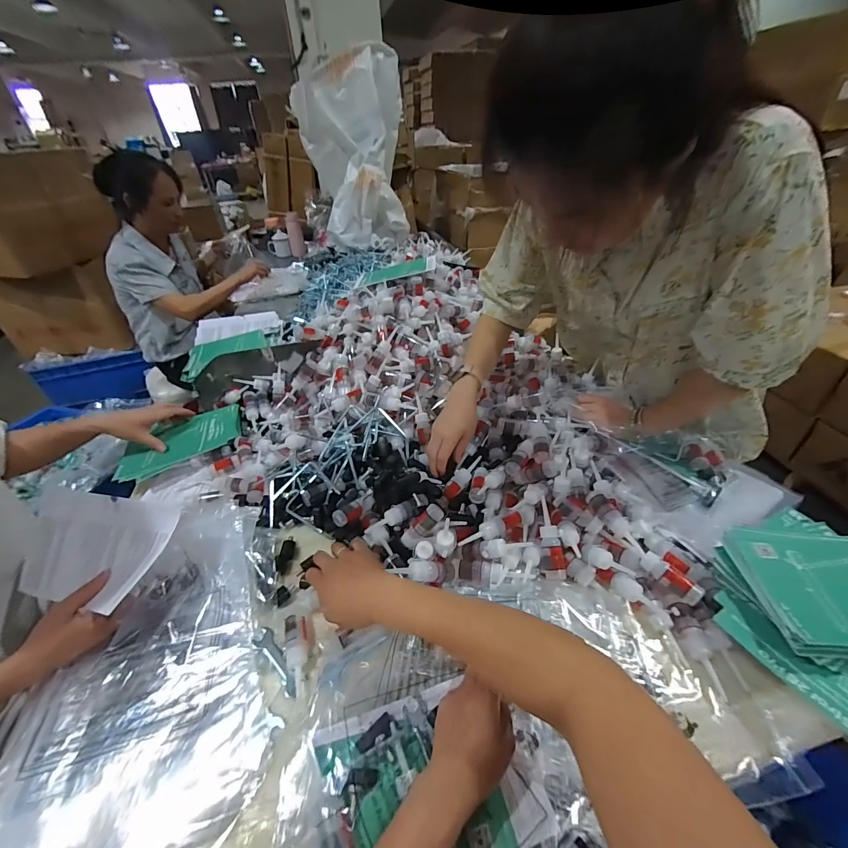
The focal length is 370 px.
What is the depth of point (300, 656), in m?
0.447
